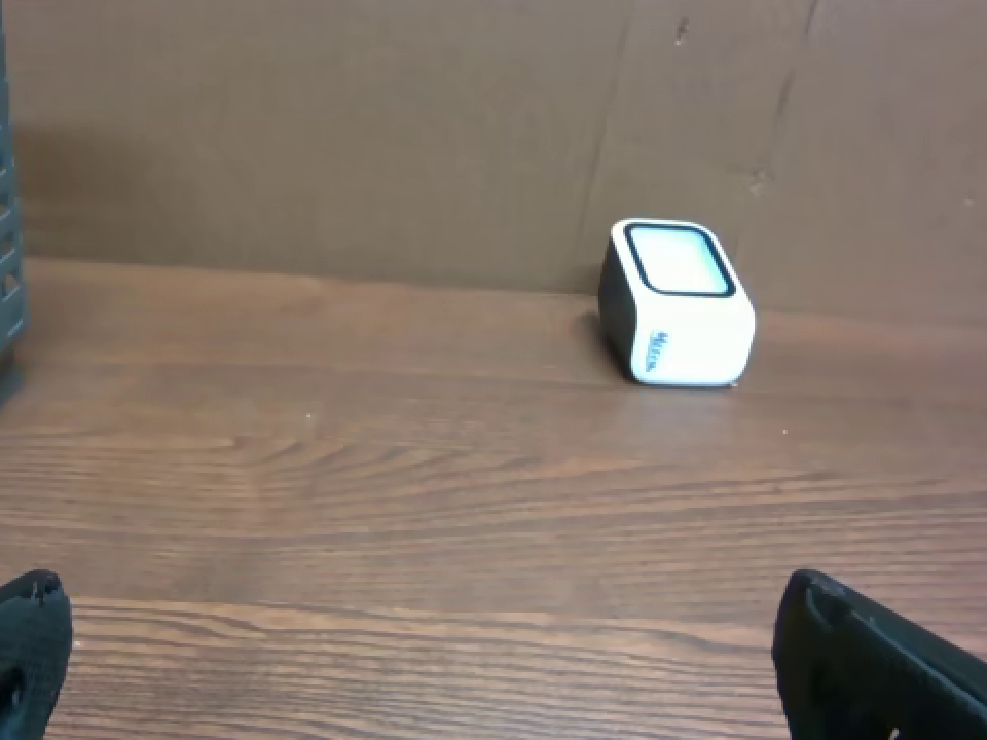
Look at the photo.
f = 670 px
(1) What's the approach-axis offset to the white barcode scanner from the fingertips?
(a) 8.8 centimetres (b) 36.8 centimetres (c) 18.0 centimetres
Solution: (b)
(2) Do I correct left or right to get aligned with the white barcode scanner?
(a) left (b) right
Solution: (b)
